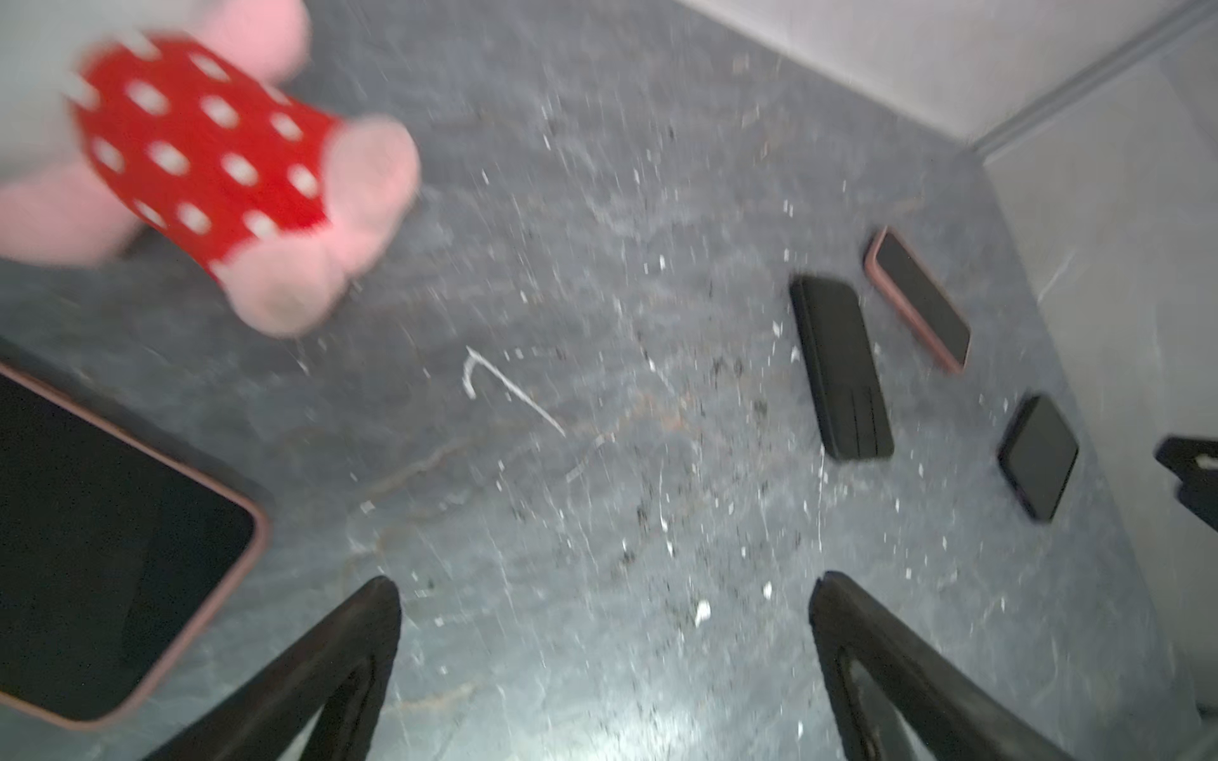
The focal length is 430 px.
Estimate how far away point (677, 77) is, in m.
0.392
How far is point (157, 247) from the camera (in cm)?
19.1
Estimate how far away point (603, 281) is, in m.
0.289
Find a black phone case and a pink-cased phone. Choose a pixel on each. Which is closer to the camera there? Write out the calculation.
Black phone case: pixel (852, 416), depth ≈ 34.7 cm
Pink-cased phone: pixel (255, 548), depth ≈ 17.1 cm
Comparison: 17.1 < 34.7
Closer to the camera: pink-cased phone
